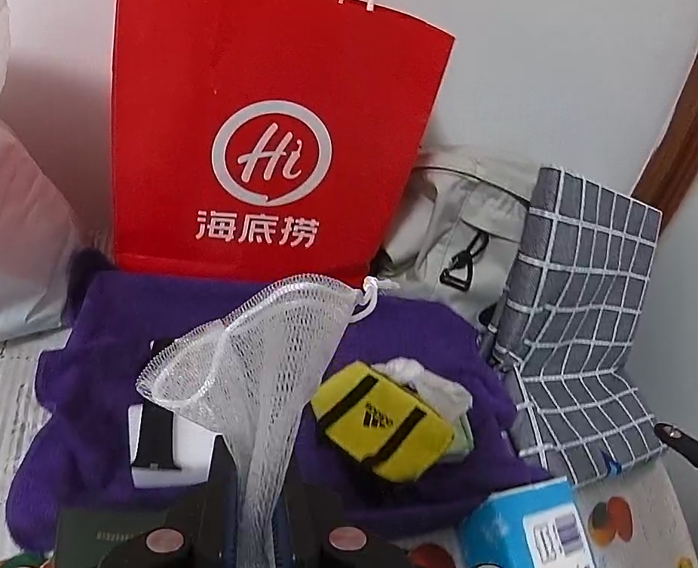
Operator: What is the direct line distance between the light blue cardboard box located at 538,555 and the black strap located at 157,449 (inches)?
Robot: ~10.5 in
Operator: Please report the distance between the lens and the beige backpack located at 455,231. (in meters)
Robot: ~0.442 m
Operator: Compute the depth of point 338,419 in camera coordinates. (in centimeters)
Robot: ~33.2 cm
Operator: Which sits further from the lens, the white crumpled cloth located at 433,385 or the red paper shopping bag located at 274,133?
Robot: The white crumpled cloth
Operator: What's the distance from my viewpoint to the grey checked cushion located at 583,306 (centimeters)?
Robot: ~45.3 cm
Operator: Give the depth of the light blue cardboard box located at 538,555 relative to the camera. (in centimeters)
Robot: ~26.2 cm
